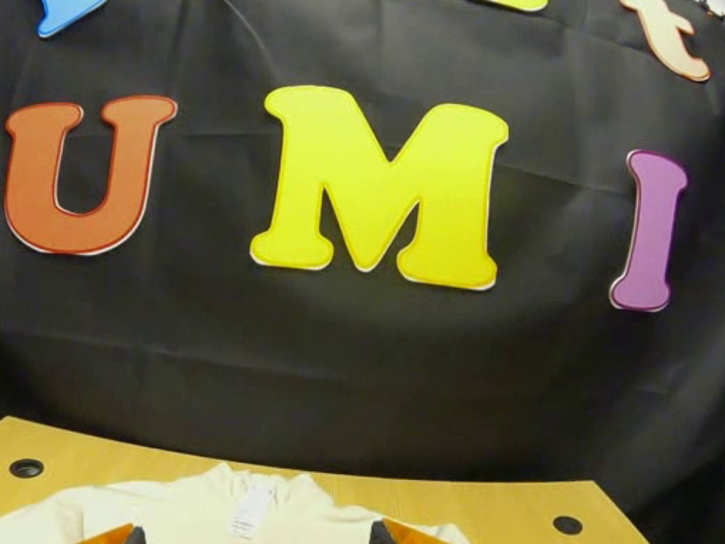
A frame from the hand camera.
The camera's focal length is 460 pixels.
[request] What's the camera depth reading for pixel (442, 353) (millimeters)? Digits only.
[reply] 637
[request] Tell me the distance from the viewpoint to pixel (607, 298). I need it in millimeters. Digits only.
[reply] 656
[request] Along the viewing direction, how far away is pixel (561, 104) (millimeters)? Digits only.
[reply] 642
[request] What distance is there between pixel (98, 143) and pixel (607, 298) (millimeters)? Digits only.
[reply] 835
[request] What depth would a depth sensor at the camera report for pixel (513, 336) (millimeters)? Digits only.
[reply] 644
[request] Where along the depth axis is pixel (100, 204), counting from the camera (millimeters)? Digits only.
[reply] 601
